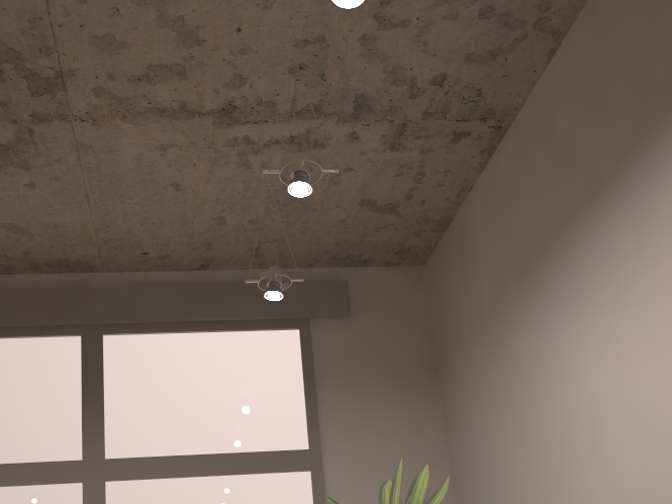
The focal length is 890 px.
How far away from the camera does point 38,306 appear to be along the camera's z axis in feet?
13.3

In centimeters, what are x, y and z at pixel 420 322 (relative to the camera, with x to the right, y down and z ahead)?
(41, 35, 437)

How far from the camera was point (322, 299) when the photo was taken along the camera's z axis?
14.1ft

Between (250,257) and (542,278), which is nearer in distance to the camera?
(542,278)

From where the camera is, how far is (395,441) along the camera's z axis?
161 inches

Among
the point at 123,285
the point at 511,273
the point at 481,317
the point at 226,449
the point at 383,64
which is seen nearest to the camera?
the point at 383,64

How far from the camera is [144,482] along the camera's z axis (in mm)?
3813

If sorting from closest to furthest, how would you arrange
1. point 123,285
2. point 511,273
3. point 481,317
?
point 511,273 → point 481,317 → point 123,285

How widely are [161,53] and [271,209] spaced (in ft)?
3.62

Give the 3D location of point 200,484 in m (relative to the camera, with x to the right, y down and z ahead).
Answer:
(-0.60, 1.03, 3.85)

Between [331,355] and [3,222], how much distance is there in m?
1.58

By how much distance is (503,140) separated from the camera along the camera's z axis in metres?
3.48

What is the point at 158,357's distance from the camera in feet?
13.4

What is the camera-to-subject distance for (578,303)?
2.83 m

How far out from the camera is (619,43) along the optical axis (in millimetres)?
2626

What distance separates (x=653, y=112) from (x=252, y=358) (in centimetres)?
226

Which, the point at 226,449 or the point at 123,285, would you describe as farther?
the point at 123,285

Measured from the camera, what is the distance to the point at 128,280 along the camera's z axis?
422 cm

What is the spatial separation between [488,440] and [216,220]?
57.7 inches

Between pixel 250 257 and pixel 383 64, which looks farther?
pixel 250 257

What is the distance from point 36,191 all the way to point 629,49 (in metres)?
2.18

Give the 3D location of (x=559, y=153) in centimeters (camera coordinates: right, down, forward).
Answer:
(72, -31, 299)

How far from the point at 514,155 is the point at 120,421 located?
2.03 m
